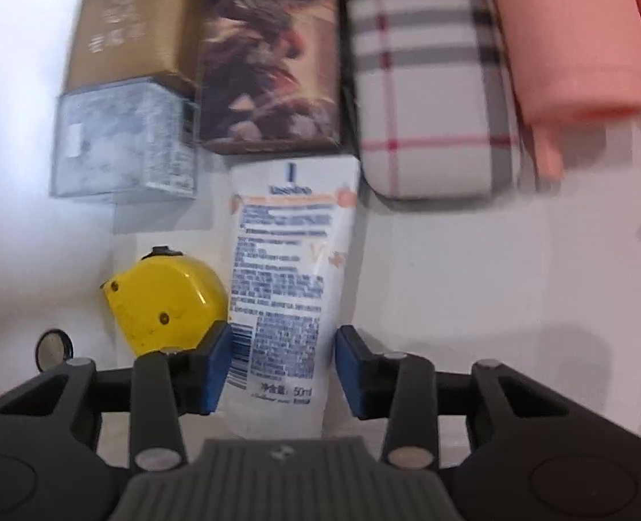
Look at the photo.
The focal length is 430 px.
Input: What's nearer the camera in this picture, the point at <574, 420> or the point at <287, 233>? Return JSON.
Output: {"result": "point at <574, 420>"}
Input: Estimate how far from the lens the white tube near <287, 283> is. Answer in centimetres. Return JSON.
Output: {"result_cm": 14.6}
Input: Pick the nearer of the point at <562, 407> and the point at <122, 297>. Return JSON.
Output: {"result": "point at <562, 407>"}
